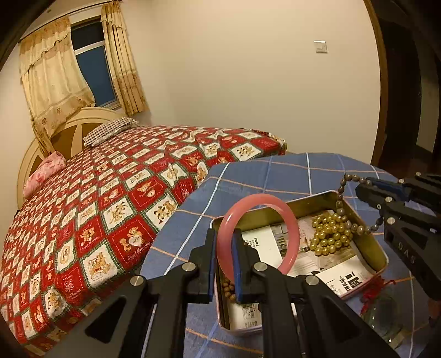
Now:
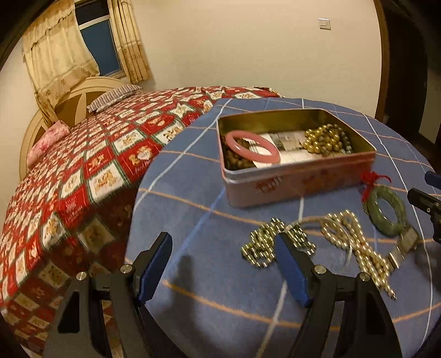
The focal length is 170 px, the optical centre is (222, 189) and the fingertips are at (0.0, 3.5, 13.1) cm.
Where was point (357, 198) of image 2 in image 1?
[359, 306]
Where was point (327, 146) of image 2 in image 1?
[336, 245]
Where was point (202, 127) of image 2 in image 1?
[196, 214]
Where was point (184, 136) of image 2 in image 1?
[176, 226]
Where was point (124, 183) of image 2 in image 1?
[118, 272]
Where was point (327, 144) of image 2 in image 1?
[337, 243]
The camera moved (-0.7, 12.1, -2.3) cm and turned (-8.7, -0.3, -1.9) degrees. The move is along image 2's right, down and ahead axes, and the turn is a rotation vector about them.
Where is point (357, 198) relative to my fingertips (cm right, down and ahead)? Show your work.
Same point in image 1: (359, 306)
Lens distortion: too large to triangulate
Estimated depth ~ 15.8 cm
Right of the camera ~ 16.6 cm
Down from the camera ~ 1.0 cm
From the fingertips = (right, down, depth) - fingertips = (16.6, 1.0, 15.8) - (0.0, 3.5, 13.1) = (16.6, -2.5, 2.7) cm
Would closing now pinch that exact spot? no
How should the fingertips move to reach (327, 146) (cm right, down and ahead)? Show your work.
Same point in image 1: (336, 245)
Lens distortion: too large to triangulate
Estimated depth ~ 22.0 cm
Right of the camera ~ 16.2 cm
Down from the camera ~ -6.7 cm
From the fingertips = (right, down, depth) - fingertips = (16.2, -6.7, 22.0) - (0.0, 3.5, 13.1) = (16.2, -10.2, 8.9) cm
Would closing now pinch that exact spot? no
